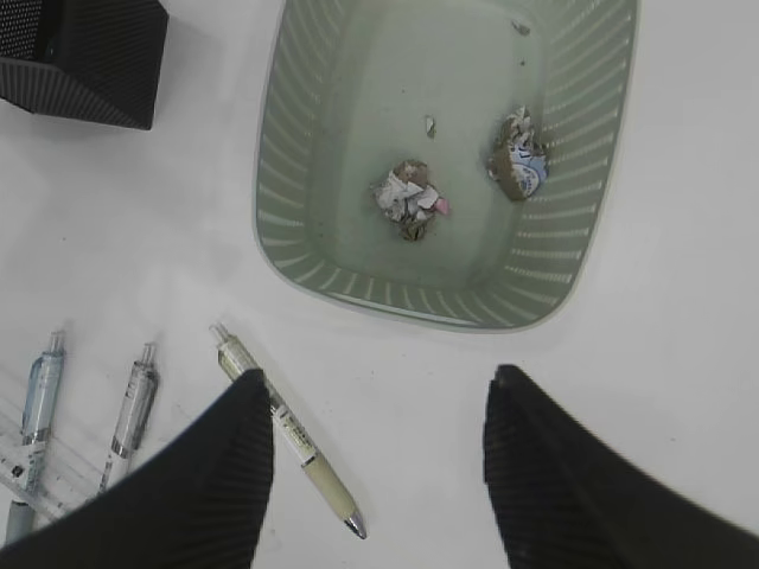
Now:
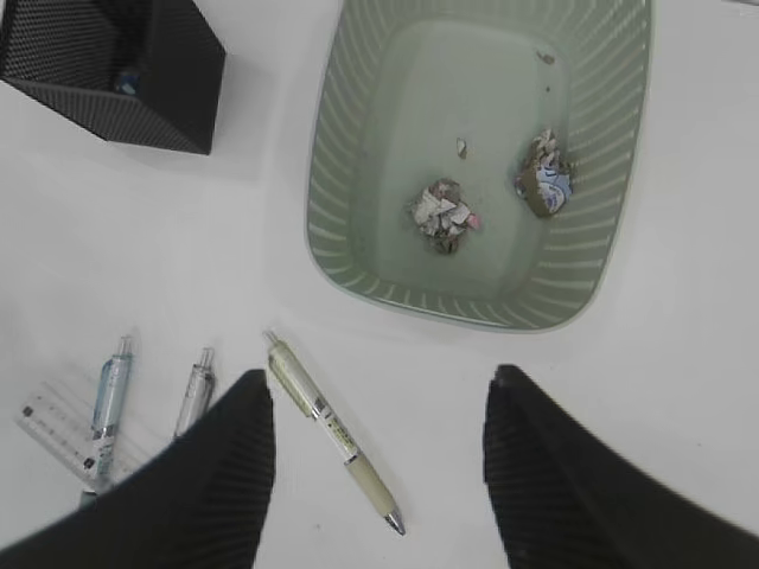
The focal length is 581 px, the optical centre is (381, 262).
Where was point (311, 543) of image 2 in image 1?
[266, 551]
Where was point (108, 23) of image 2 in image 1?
out of view
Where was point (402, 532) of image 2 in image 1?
[363, 536]
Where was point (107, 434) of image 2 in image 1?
[38, 439]
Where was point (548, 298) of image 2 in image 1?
[521, 290]
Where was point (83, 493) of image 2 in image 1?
[13, 504]
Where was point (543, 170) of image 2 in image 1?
[517, 150]
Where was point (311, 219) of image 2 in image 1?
[261, 206]
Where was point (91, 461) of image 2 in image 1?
[20, 469]
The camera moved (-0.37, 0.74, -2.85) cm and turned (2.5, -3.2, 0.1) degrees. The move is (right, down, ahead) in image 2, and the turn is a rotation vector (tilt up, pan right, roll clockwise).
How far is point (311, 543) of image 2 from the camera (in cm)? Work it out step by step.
Match in image 1: (266, 551)
Lens distortion: small
Corrected for the turn = (266, 551) rotated by (-2.5, 3.2, -0.1) degrees = (298, 581)
Shift in y = 581 - 543 = 38 px
Pixels from centre = 581 - 262 = 319 px
Depth = (focal length * move down - pixels from centre * move ahead) / shift = (581 * 0.74 - 319 * (-2.85)) / 38 = (429.94 - (-909.15)) / 38 = 1339.09 / 38 = 35.2 cm
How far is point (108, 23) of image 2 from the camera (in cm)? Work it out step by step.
Match in image 1: out of view, so can't triangulate
Depth ≈ 36.2 cm
